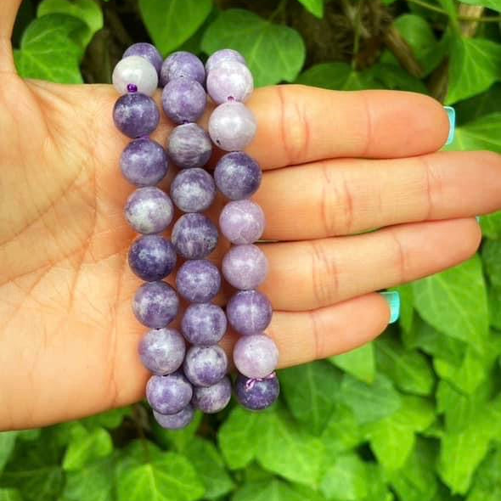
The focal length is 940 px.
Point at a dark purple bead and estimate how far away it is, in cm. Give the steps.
Pixel: (238, 176)
Edge pixels: (225, 155), (250, 195)
Apparent size = sqrt((250 - 225)^2 + (195 - 155)^2) = 47 px
True size ≈ 1.0 cm
Depth = focal length * true size / apparent size = 940 * 1.0 / 47 = 20.0 cm
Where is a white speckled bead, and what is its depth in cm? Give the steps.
Pixel: (232, 126)
Edge pixels: (226, 103), (238, 149)
Apparent size = sqrt((238 - 226)^2 + (149 - 103)^2) = 48 px
True size ≈ 1.0 cm
Depth = focal length * true size / apparent size = 940 * 1.0 / 48 = 19.6 cm
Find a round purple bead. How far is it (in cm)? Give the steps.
Pixel: (152, 257)
Edge pixels: (129, 254), (176, 261)
Apparent size = sqrt((176 - 129)^2 + (261 - 254)^2) = 48 px
True size ≈ 1.0 cm
Depth = focal length * true size / apparent size = 940 * 1.0 / 48 = 19.6 cm
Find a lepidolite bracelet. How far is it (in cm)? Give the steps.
Pixel: (194, 233)
Edge pixels: (177, 53), (211, 410)
Apparent size = sqrt((211 - 177)^2 + (410 - 53)^2) = 359 px
True size ≈ 7.8 cm
Depth = focal length * true size / apparent size = 940 * 7.8 / 359 = 20.4 cm
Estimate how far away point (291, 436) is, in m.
0.270
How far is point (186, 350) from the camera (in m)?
0.209
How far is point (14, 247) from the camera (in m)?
0.208
